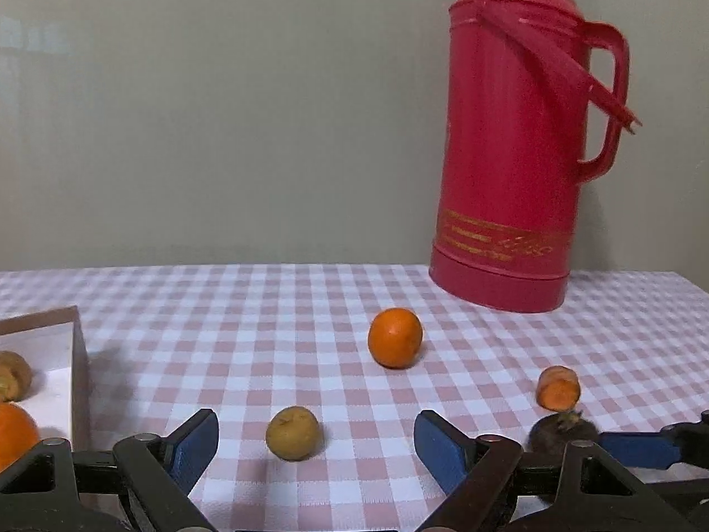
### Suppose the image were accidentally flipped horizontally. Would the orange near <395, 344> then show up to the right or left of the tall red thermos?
right

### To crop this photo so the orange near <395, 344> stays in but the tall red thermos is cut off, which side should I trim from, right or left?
right

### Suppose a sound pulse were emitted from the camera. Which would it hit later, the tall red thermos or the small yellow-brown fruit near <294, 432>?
the tall red thermos

